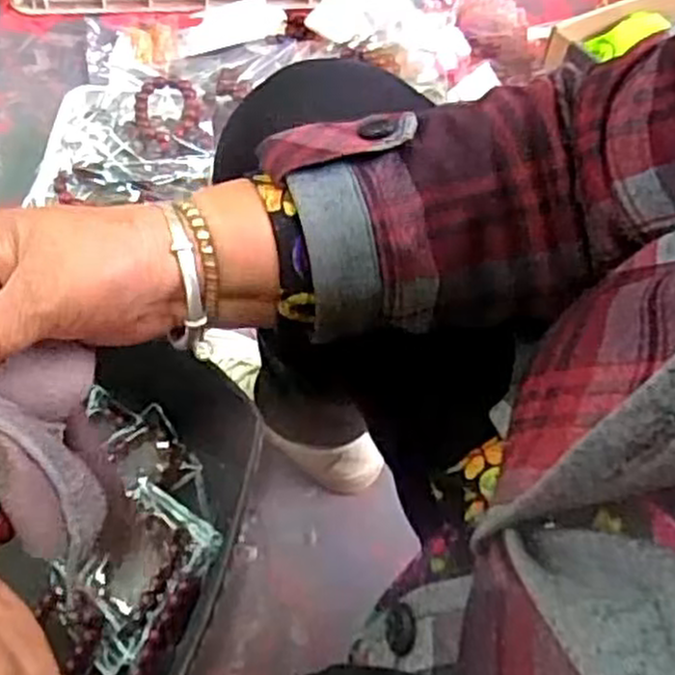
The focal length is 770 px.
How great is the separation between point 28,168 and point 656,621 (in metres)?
0.852

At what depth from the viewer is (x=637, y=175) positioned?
312mm

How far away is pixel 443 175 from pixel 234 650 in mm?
553

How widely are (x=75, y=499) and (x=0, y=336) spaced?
89 millimetres

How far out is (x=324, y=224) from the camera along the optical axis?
1.048 feet

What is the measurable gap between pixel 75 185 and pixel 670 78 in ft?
1.987

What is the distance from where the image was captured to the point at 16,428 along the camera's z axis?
29.3 centimetres

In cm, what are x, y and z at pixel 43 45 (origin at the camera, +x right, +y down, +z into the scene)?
(-40.7, -40.2, 96.8)

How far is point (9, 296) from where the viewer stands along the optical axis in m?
0.276

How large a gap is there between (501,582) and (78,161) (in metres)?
0.637

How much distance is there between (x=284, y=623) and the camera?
77.4 centimetres

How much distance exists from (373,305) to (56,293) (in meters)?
0.134

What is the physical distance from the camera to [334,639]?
0.779 meters

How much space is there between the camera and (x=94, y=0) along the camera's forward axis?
98.7cm

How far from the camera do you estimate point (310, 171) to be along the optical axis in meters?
0.320

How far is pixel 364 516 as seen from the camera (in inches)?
32.00

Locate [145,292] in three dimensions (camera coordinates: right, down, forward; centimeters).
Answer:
(-7.6, -1.8, 29.7)

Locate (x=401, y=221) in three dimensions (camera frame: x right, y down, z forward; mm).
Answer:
(25, -51, 337)
